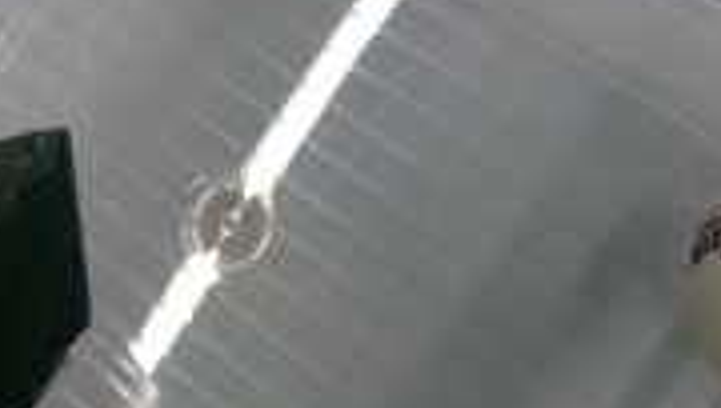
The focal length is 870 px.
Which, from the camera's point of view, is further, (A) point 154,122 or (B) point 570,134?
(A) point 154,122

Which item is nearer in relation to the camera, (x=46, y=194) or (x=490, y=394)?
(x=46, y=194)

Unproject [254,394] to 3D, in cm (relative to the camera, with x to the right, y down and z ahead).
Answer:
(-2.4, 4.4, 21.3)

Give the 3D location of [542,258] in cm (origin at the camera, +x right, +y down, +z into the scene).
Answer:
(4.1, 1.2, 19.4)

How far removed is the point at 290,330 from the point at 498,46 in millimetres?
82

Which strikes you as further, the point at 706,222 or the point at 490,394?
the point at 490,394

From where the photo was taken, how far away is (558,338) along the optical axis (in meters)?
0.193

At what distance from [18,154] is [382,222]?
12.6cm

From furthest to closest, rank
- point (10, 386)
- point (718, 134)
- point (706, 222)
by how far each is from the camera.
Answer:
point (718, 134)
point (706, 222)
point (10, 386)

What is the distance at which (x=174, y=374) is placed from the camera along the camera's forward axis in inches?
8.60

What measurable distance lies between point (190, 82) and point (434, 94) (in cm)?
6.2

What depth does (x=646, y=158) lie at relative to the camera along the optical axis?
0.187 metres

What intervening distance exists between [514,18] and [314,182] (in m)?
0.061

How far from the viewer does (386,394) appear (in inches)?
8.02

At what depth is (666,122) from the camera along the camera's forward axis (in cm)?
18.6

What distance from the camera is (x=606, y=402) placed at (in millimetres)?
190

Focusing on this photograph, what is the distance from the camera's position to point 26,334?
0.081 meters

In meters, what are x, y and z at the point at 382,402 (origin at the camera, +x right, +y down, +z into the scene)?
(0.006, 0.044, 0.204)

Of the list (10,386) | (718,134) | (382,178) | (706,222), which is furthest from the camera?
(382,178)

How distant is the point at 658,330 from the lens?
18.7 cm

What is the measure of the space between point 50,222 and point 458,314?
0.128 metres

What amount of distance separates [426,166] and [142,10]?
8.4 cm

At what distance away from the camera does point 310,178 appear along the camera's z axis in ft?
0.684
